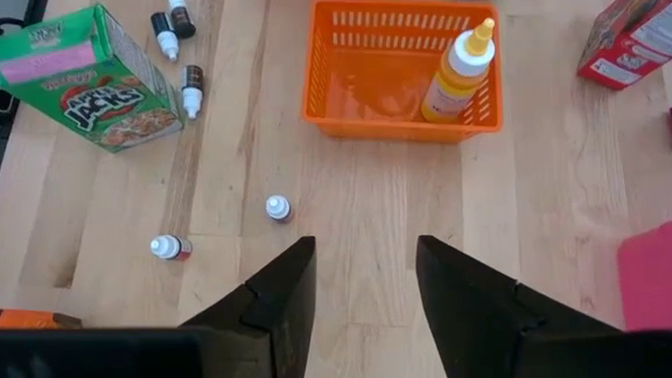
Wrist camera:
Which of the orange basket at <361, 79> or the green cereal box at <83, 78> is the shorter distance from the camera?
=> The green cereal box
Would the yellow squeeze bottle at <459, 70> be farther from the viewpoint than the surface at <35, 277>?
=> No
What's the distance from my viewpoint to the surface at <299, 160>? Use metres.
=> About 0.338 metres
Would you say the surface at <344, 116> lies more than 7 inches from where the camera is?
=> Yes
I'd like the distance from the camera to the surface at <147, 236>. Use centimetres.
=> About 32.4 centimetres
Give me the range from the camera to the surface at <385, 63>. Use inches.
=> About 14.1 inches
